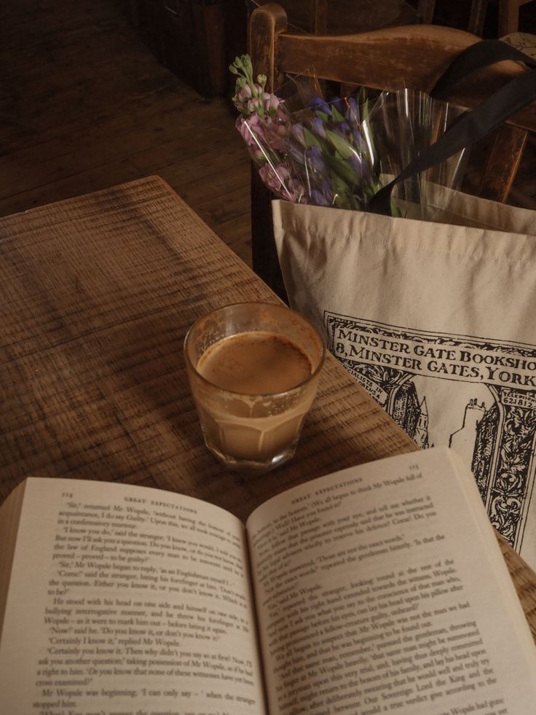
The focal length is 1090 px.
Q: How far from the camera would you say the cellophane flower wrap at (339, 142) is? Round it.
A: Close to 116cm.
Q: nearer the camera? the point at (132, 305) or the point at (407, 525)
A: The point at (407, 525), by the look of it.
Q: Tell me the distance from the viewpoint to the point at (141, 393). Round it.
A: Close to 107cm.
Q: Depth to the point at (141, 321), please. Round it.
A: It's 113cm away.
